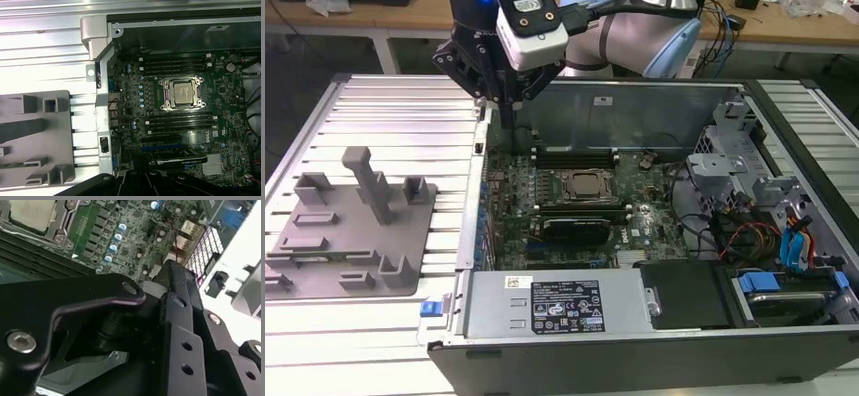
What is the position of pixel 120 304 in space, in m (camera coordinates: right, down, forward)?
(-0.003, 0.002, 0.108)

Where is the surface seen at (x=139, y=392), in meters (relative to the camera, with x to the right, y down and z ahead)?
(0.002, 0.024, 0.082)

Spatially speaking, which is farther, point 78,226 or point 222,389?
point 78,226

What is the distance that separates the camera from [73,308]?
9.5cm

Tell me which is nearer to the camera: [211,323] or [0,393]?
[0,393]

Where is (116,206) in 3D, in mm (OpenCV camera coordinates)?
(-14, -95, 336)

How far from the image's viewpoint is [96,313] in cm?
10.4

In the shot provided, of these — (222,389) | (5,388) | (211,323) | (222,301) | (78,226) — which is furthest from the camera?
(222,301)

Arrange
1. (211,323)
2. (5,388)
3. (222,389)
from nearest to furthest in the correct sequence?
1. (5,388)
2. (222,389)
3. (211,323)

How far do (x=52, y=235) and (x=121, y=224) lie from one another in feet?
0.252

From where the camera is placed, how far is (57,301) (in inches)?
3.70

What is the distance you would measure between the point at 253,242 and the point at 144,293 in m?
0.099

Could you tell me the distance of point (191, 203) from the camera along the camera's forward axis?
12.82 inches

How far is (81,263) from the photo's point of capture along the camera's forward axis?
14.84 inches

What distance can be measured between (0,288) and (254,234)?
147 millimetres

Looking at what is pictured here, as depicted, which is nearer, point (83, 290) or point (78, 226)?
point (83, 290)

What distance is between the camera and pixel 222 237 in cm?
24.9

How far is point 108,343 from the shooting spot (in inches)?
4.45

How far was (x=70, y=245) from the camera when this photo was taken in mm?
366

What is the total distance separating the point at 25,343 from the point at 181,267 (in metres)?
0.105

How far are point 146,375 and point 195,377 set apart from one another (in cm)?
1.3

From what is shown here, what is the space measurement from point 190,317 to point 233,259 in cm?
9.1

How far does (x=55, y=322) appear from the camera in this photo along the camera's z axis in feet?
0.292
